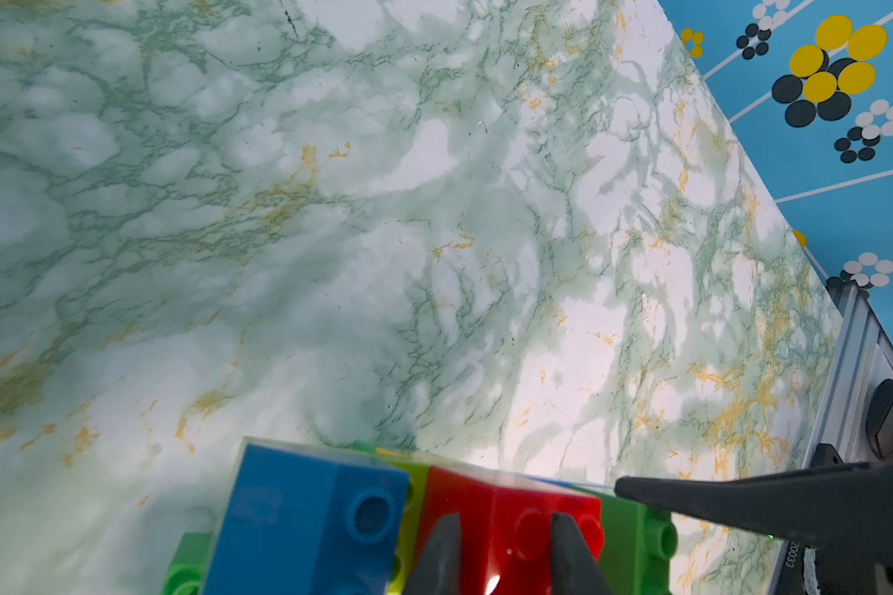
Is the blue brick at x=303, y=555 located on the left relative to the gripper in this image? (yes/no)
yes
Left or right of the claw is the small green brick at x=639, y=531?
right
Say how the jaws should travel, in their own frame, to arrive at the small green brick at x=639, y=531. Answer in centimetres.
right 4.0, then down 2.0, then forward 1.7
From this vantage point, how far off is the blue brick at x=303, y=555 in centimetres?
8.1
